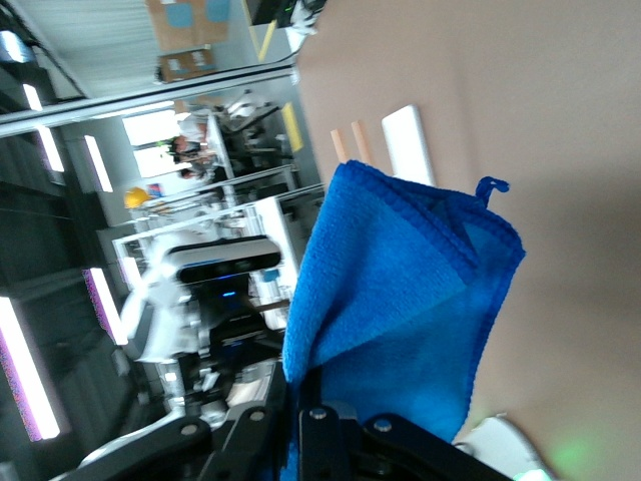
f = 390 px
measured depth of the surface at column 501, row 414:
0.740 m
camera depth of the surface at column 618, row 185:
0.416 m
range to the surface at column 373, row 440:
0.105 m
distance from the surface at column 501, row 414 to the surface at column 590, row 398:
0.239 m
